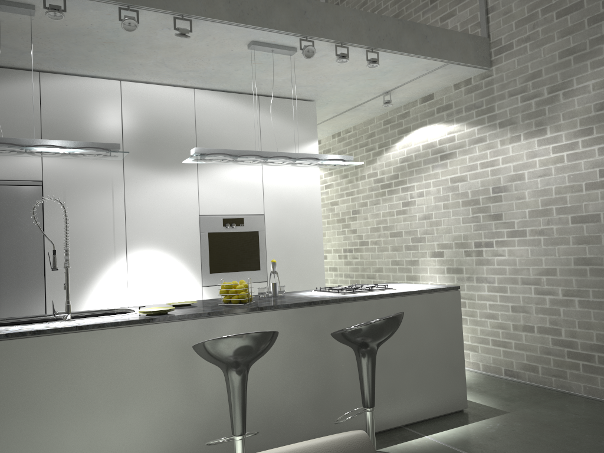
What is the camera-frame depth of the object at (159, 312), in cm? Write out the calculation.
Edges: (139, 313), (173, 310)
True size across the view ≈ 20.9 cm
Apparent size = √((173 - 139)² + (313 - 310)²) = 34 px
Focal length ≈ 520 px
Distance from the camera = focal length × true size / apparent size = 520 × 20.9 / 34 = 319.6 cm
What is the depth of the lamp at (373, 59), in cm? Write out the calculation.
Edges: (372, 50), (372, 68)
True size across the view ≈ 15.5 cm
Apparent size = 68 - 50 = 18 px
Distance from the camera = focal length × true size / apparent size = 520 × 15.5 / 18 = 447.8 cm
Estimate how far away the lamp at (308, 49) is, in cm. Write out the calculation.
Edges: (307, 38), (307, 58)
True size across the view ≈ 16.0 cm
Apparent size = 58 - 38 = 20 px
Distance from the camera = focal length × true size / apparent size = 520 × 16.0 / 20 = 416.0 cm
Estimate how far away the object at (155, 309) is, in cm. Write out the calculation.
Edges: (139, 309), (174, 309)
True size across the view ≈ 21.5 cm
Apparent size = 174 - 139 = 35 px
Distance from the camera = focal length × true size / apparent size = 520 × 21.5 / 35 = 319.4 cm
